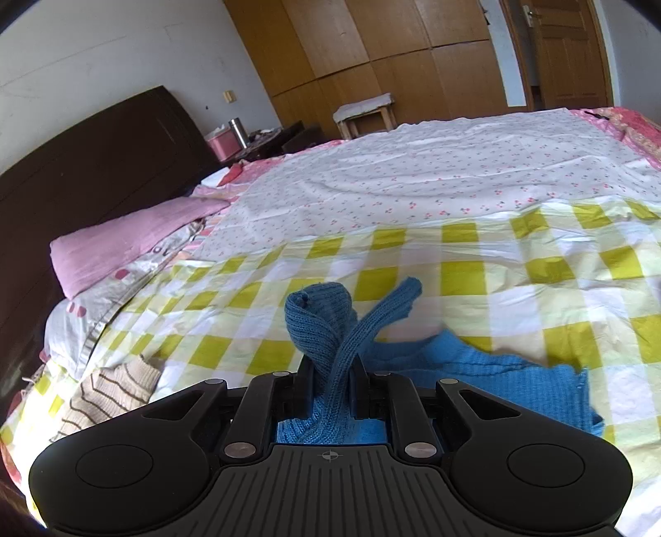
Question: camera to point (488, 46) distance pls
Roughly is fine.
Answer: ~1355 millimetres

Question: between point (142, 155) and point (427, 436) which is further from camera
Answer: point (142, 155)

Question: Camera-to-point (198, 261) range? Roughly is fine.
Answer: ~727 millimetres

